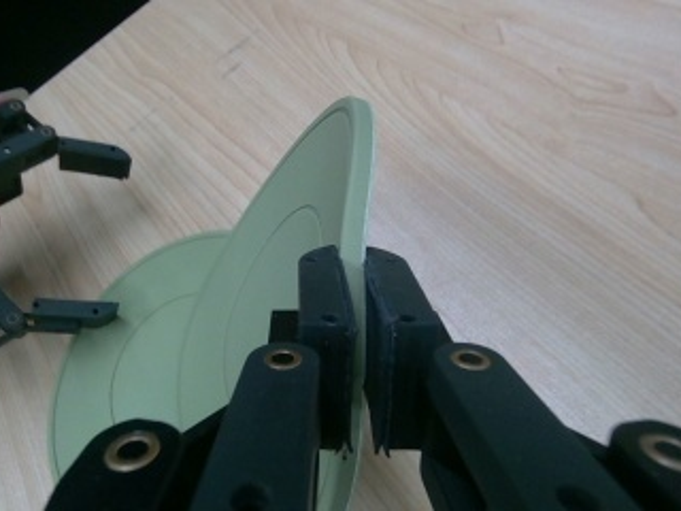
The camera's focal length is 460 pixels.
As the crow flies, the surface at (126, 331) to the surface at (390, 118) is one hundred ninety millimetres.
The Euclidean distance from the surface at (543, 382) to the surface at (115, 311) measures two hundred millimetres.
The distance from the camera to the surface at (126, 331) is two hundred thirty-seven millimetres.
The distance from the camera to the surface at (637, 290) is one hundred ninety-six millimetres.
